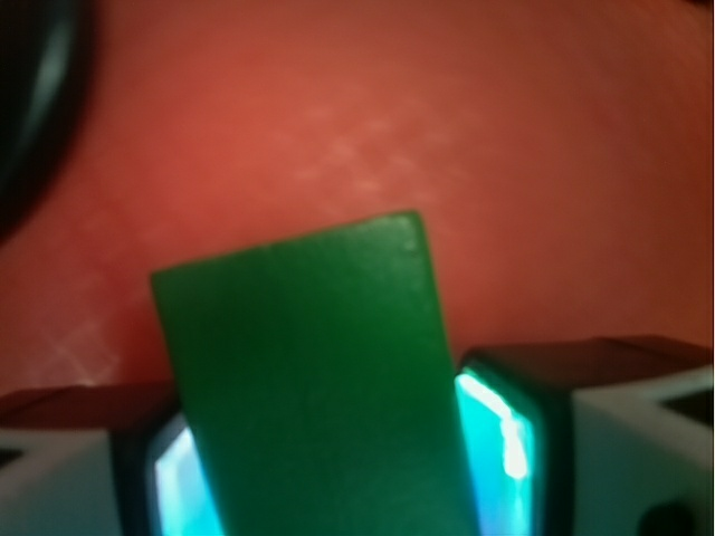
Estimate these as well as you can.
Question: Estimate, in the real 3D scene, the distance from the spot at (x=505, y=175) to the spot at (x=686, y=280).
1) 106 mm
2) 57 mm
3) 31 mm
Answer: 2) 57 mm

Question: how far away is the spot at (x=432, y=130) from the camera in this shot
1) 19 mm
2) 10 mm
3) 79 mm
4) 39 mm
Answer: 3) 79 mm

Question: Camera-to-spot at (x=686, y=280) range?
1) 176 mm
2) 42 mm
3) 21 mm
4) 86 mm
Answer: 4) 86 mm

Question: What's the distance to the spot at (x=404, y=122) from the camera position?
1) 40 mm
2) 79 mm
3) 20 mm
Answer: 2) 79 mm

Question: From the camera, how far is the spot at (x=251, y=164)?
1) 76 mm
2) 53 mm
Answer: 1) 76 mm

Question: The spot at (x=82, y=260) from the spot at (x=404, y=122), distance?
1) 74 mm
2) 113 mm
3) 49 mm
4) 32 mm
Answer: 1) 74 mm

